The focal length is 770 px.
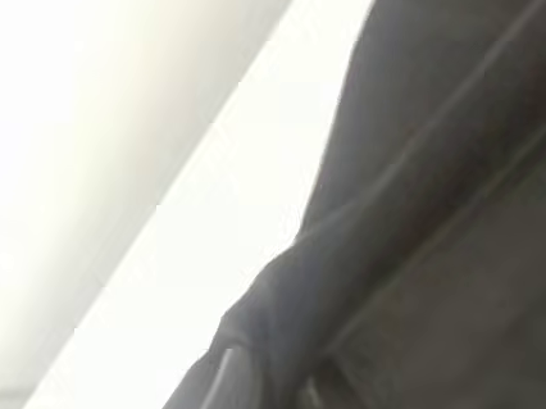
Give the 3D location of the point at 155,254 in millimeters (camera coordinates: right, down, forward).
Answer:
(-56, 24, 371)

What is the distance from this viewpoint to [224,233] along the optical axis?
357mm

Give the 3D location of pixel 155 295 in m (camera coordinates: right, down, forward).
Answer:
(-0.056, 0.043, 0.368)

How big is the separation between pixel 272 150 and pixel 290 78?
0.034 m

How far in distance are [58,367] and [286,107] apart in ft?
0.560

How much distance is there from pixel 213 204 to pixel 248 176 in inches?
0.85

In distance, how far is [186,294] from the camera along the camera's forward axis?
14.23 inches

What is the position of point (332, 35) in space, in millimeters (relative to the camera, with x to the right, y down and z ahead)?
(27, -75, 346)

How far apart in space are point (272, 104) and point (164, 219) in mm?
76

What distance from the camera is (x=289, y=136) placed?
1.147 ft

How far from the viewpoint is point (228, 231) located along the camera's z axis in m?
0.356

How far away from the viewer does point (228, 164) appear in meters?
0.361

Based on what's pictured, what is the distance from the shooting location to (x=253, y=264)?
0.349 m

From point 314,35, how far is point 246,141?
5.7cm

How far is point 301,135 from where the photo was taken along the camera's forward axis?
347mm

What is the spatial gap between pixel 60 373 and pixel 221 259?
0.338 ft

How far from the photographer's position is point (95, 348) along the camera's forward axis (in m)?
0.377

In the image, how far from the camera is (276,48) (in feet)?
1.174
